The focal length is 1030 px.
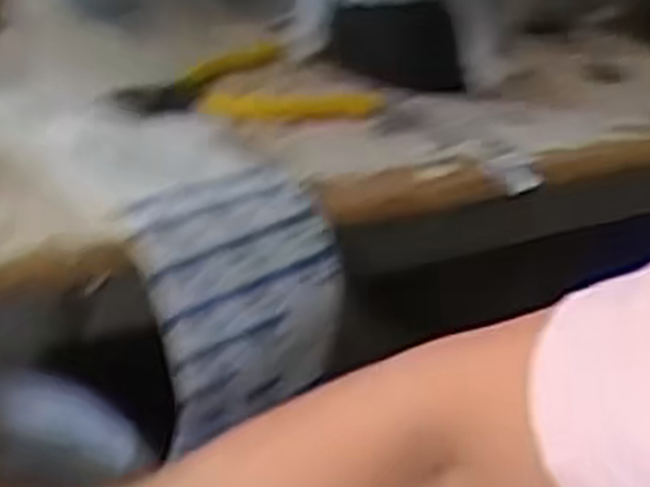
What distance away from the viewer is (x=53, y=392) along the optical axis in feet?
2.172

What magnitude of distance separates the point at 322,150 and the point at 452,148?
0.085 metres

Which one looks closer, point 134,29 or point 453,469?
point 453,469

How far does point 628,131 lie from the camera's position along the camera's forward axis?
2.468 feet

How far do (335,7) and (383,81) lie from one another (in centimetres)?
6.8

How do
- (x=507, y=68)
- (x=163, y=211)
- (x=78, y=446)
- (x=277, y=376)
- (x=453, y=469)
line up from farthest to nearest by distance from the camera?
1. (x=507, y=68)
2. (x=78, y=446)
3. (x=277, y=376)
4. (x=163, y=211)
5. (x=453, y=469)

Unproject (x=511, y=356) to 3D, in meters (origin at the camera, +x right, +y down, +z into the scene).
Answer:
(0.067, 0.041, 0.372)

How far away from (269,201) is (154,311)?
91 millimetres

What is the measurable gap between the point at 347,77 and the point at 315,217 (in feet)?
0.665

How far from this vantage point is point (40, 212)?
0.530 metres

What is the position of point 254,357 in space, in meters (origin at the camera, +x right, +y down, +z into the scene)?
(-0.039, 0.063, 0.561)

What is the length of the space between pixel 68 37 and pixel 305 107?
8.77 inches

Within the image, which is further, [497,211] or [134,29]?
[134,29]

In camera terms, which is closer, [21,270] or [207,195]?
[21,270]

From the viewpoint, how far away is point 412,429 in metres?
0.393

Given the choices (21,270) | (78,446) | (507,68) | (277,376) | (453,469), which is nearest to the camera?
(453,469)

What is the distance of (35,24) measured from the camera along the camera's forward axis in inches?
31.00

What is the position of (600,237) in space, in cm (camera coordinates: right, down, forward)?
(18.9, -0.4, 71.7)

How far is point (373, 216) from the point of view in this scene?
1.953ft

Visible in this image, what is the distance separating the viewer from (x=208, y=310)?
1.762 ft

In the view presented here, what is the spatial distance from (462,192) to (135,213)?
0.205m

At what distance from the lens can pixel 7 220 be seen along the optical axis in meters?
0.520

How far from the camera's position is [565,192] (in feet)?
2.183
